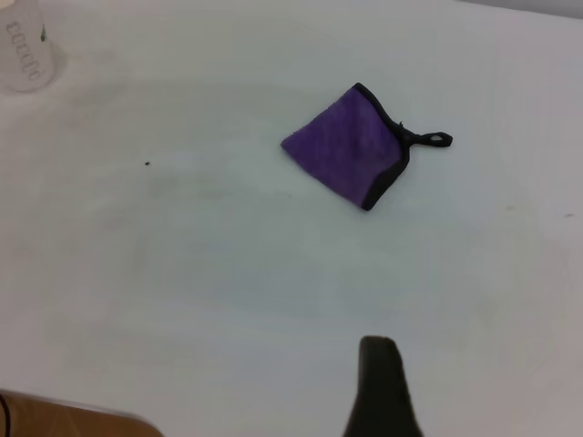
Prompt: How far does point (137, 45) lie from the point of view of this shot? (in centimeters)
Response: Its depth is about 66.4 cm.

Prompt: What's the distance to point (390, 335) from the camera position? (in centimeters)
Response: I'd say 48.8 cm.

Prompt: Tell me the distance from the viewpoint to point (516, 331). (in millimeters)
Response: The camera is 493 mm from point (516, 331).

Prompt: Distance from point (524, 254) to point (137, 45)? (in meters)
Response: Approximately 0.489 m.

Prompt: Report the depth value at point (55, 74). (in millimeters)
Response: About 637 mm.

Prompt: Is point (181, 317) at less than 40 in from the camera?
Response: yep

